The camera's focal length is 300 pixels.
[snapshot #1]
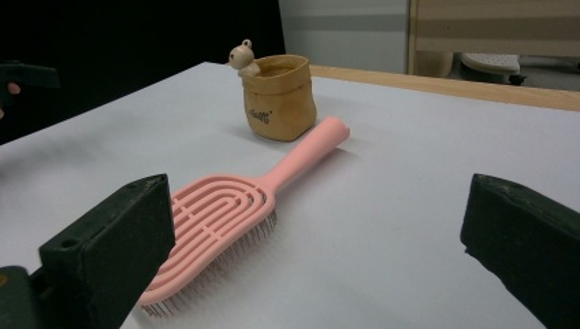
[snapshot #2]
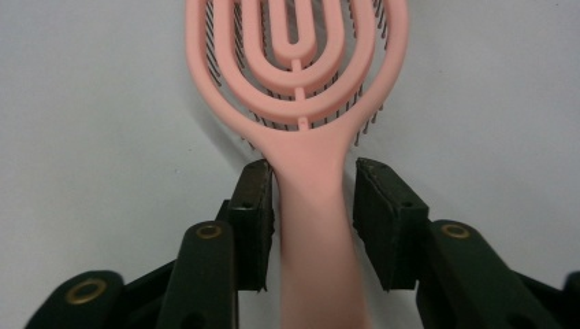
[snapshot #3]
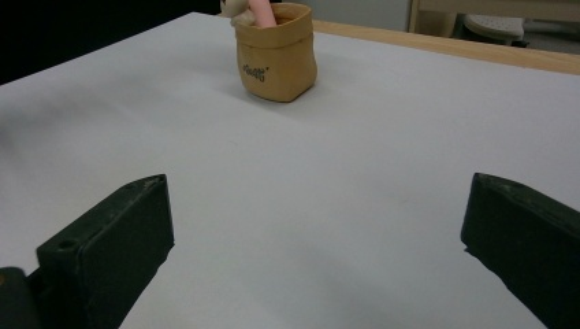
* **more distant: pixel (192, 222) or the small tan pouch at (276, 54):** The small tan pouch at (276, 54)
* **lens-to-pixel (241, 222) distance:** 199 millimeters
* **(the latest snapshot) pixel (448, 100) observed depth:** 270 millimeters
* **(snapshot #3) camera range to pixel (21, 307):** 47 millimeters
